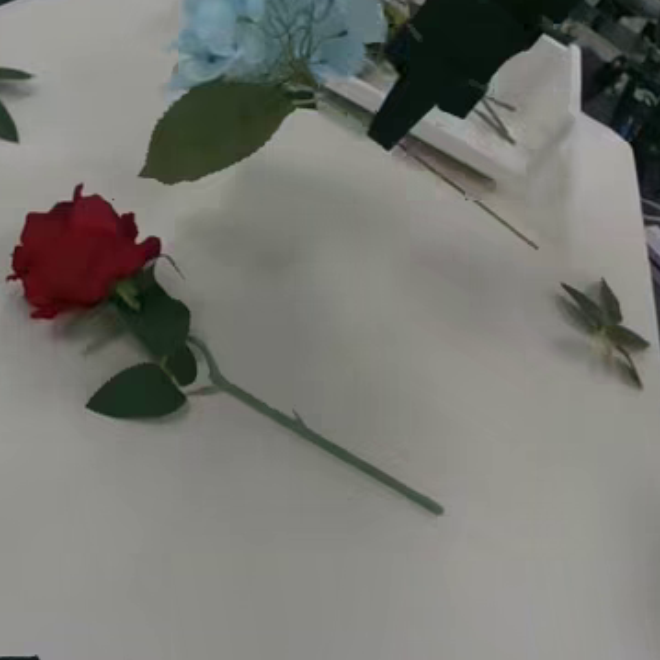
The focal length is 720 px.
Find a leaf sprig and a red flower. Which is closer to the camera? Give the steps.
Leaf sprig: at (598, 311), depth ~ 73.4 cm
Red flower: at (81, 250), depth ~ 42.0 cm
Depths: 42.0 < 73.4
Closer to the camera: red flower
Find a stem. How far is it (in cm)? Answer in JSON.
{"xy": [216, 374], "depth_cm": 47.1}
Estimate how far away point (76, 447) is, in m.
0.397
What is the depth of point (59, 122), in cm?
58.7
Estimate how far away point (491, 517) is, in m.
0.490
